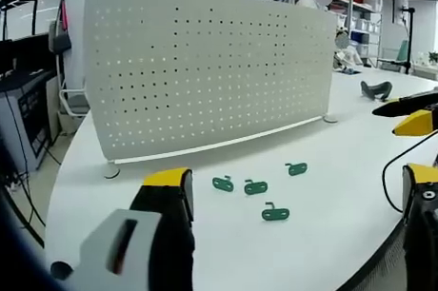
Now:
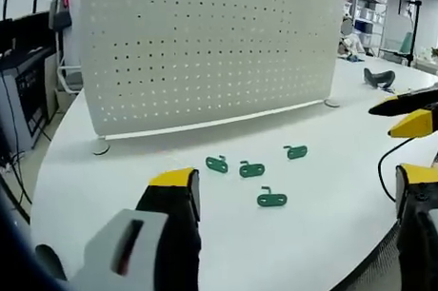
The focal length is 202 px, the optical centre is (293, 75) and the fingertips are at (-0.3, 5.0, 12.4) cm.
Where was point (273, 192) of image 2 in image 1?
[276, 207]
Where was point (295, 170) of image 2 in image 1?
[297, 186]
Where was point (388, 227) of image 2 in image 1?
[389, 235]
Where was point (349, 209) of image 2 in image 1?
[351, 220]
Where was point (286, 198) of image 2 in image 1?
[288, 212]
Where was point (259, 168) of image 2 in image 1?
[262, 186]
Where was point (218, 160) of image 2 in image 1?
[224, 180]
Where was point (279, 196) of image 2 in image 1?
[282, 210]
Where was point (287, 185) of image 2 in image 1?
[289, 201]
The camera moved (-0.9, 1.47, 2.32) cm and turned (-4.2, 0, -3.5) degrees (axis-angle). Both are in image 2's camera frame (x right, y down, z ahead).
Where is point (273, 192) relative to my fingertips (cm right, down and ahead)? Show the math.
Match in image 1: (276, 207)
Lens distortion: too large to triangulate
Estimated depth: about 28.5 cm
Right of the camera: about -3.2 cm
Down from the camera: about 18.8 cm
Offset = (right, down, depth) - fingertips = (-3.2, 18.8, 28.5) - (-0.3, 5.0, 12.4) = (-2.9, 13.8, 16.1) cm
Between the fingers? no
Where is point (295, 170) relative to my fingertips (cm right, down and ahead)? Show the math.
Match in image 1: (297, 186)
Lens distortion: too large to triangulate
Estimated depth: about 34.5 cm
Right of the camera: about 0.4 cm
Down from the camera: about 17.6 cm
Offset = (right, down, depth) - fingertips = (0.4, 17.6, 34.5) - (-0.3, 5.0, 12.4) = (0.7, 12.6, 22.1) cm
Between the fingers? no
